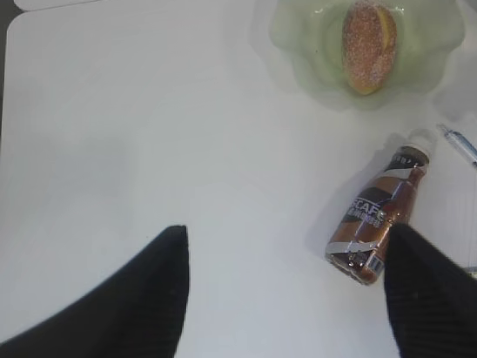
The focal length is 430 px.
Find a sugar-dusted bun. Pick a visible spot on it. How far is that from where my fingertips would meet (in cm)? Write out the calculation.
Where the fingertips would meet: pixel (287, 255), depth ≈ 12.0 cm
Sugar-dusted bun: pixel (370, 26), depth ≈ 47.5 cm
Forward = object depth − fingertip depth = 47.5 − 12.0 = 35.5 cm
Right of the fingertips ≈ 9.8 cm
Down from the fingertips ≈ -16.0 cm
Distance = √(forward² + right² + down²) = √(35.5² + 9.8² + (-16.0)²) = 40.2 cm
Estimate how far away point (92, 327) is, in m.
0.072
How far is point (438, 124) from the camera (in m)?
0.503
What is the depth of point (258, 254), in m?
0.473
